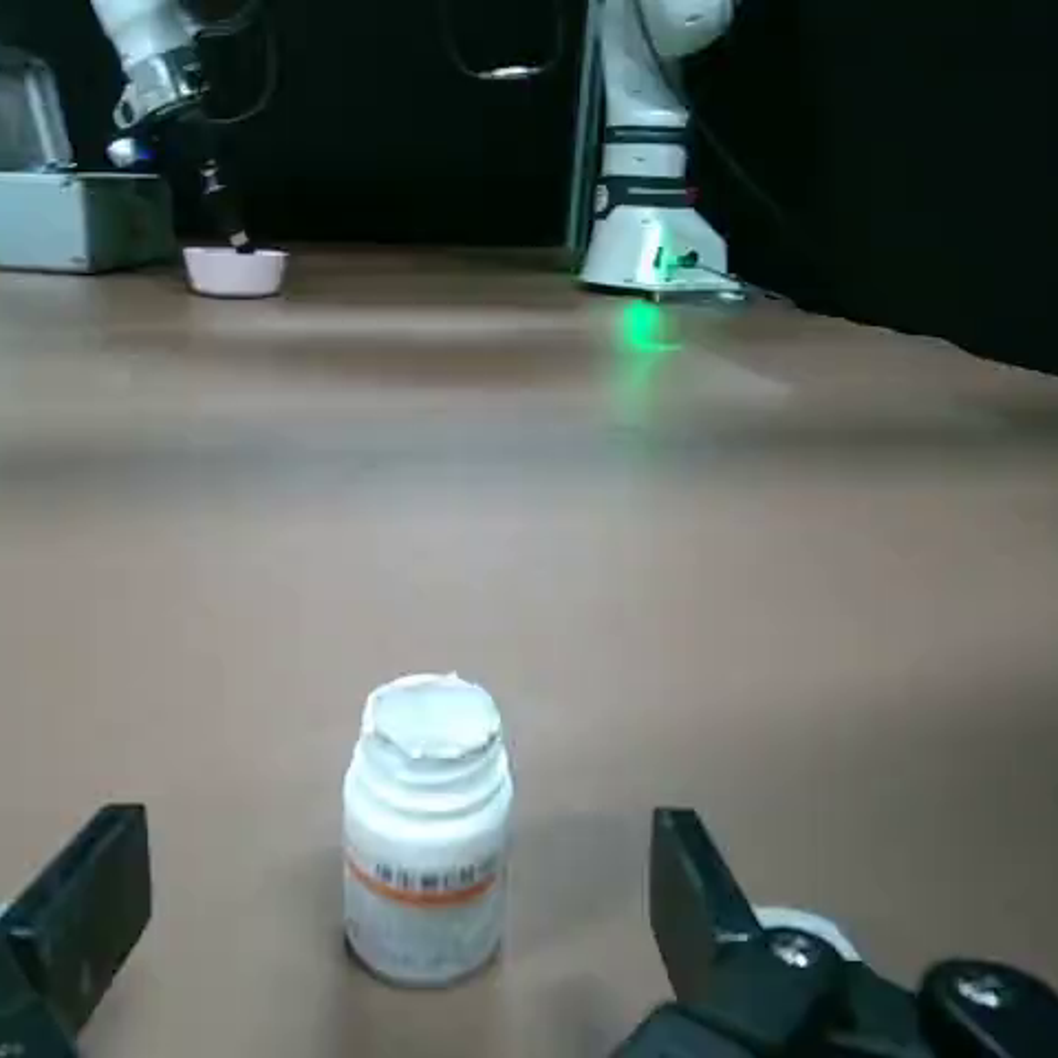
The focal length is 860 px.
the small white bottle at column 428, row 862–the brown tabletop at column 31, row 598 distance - 218 mm.
